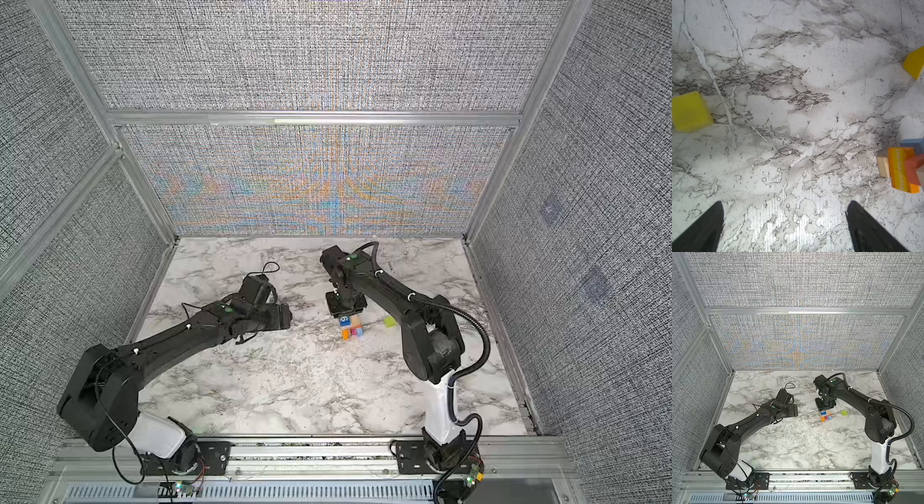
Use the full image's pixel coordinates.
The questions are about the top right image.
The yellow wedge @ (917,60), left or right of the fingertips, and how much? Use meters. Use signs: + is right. +0.23
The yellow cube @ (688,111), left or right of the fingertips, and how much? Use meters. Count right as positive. -0.09
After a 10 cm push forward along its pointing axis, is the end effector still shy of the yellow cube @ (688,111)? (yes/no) No.
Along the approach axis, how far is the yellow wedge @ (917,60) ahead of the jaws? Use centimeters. 20
